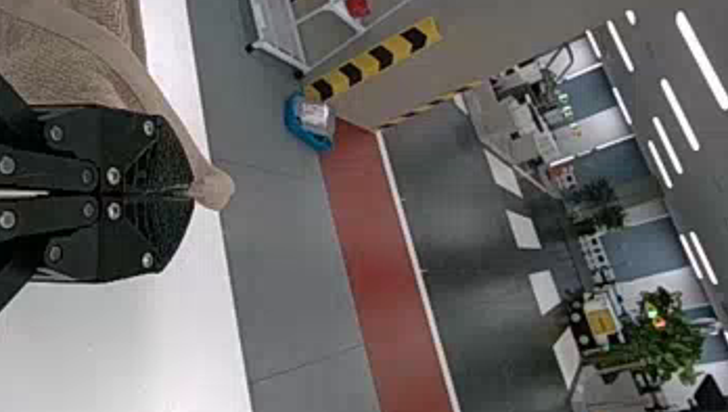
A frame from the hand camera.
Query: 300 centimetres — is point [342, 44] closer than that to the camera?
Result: Yes.
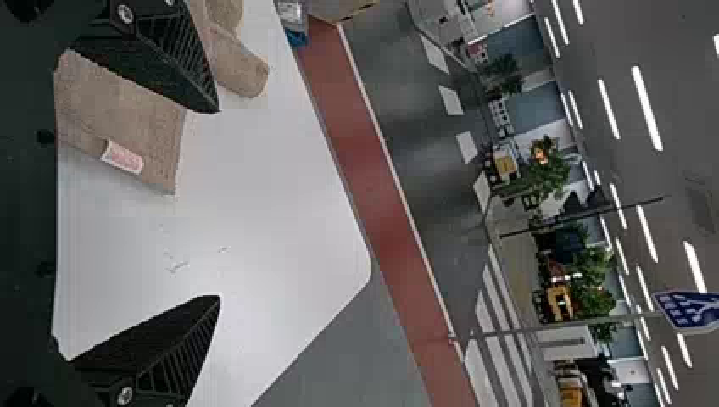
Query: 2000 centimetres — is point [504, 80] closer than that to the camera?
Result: Yes.
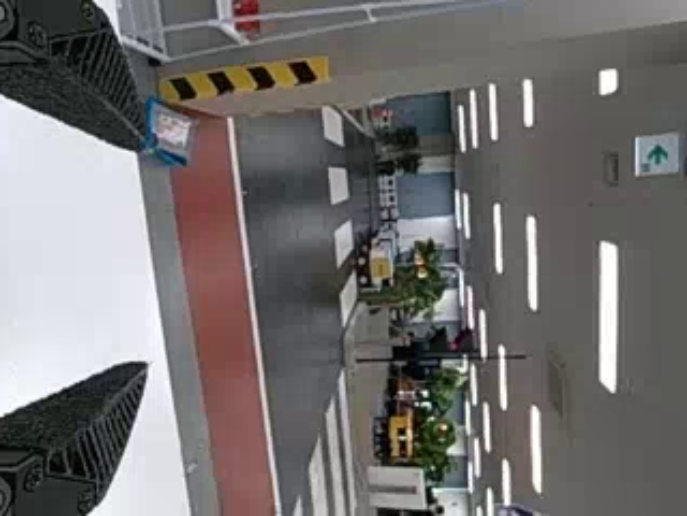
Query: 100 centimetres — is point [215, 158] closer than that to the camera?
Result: No.
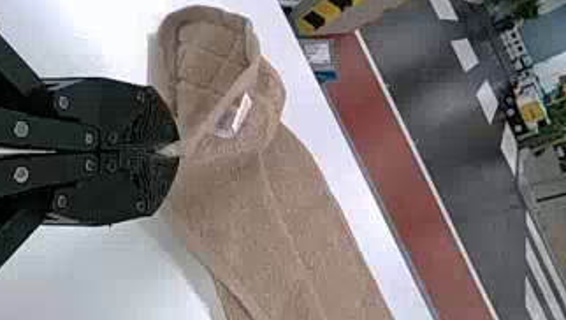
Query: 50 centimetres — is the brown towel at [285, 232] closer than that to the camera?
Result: Yes.
